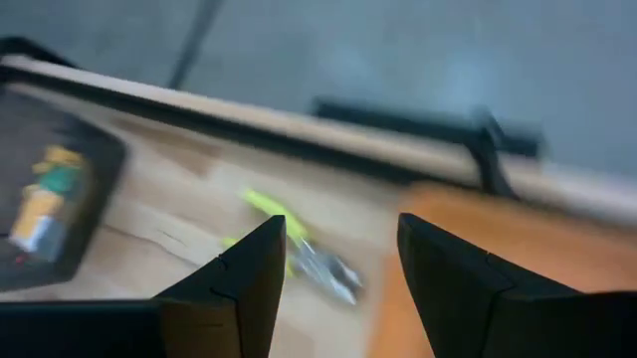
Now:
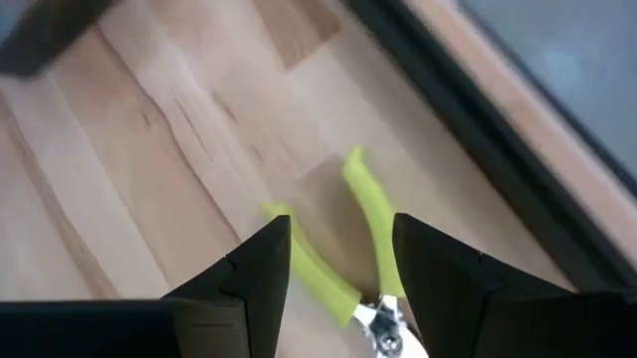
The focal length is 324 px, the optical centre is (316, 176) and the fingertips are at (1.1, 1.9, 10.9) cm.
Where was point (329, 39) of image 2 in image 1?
[219, 155]
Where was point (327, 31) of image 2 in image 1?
[215, 152]
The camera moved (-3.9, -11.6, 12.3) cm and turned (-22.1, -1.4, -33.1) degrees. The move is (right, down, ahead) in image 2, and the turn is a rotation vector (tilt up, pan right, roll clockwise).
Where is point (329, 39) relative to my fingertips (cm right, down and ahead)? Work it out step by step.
Match in image 1: (219, 155)
Lens distortion: small
With the camera's turn undone = (219, 155) rotated by (22.1, 1.4, 33.1) degrees = (284, -30)
Shift in y = -30 - 39 = -69 px
Pixels from centre = -30 - 176 = -206 px
Depth = (focal length · move down - pixels from centre · move ahead) / shift = (324 · (-11.6) - (-206) · 12.3) / (-69) = (-3758.4 - (-2533.8)) / (-69) = -1224.6 / (-69) = 17.7 cm
Right of the camera = (x - centre x) · depth / focal length = (329 - 316) · 17.7 / 324 = 0.7 cm
Down from the camera = (y - centre y) · depth / focal length = (39 - 176) · 17.7 / 324 = -7.5 cm
From the fingertips = (right, down, depth) - fingertips = (0.7, -7.5, 17.7) - (1.1, 1.9, 10.9) = (-0.4, -9.4, 6.8) cm
Between the fingers? no
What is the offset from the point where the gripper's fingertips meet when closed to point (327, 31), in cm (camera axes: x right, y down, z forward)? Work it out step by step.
Match in image 1: (215, 152)
Lens distortion: small
With the camera's turn undone = (215, 152) rotated by (22.1, 1.4, 33.1) degrees = (282, -36)
Shift in y = -36 - 31 = -67 px
Pixels from centre = -36 - 176 = -212 px
Depth = (focal length · move down - pixels from centre · move ahead) / shift = (324 · (-11.6) - (-212) · 12.3) / (-67) = (-3758.4 - (-2607.6)) / (-67) = -1150.8 / (-67) = 17.2 cm
Right of the camera = (x - centre x) · depth / focal length = (327 - 316) · 17.2 / 324 = 0.6 cm
Down from the camera = (y - centre y) · depth / focal length = (31 - 176) · 17.2 / 324 = -7.7 cm
From the fingertips = (right, down, depth) - fingertips = (0.6, -7.7, 17.2) - (1.1, 1.9, 10.9) = (-0.5, -9.6, 6.3) cm
Between the fingers? no
